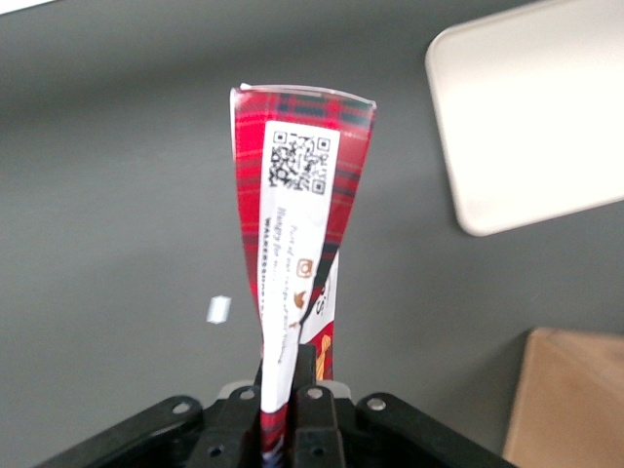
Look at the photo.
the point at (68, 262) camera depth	52.5 cm
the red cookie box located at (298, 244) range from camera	9.5 cm
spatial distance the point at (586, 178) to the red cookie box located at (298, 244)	55.7 cm
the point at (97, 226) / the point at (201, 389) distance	27.7 cm
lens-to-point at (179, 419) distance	10.3 cm
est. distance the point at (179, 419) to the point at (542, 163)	54.4 cm
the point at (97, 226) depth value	51.6 cm
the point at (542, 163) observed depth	50.0 cm
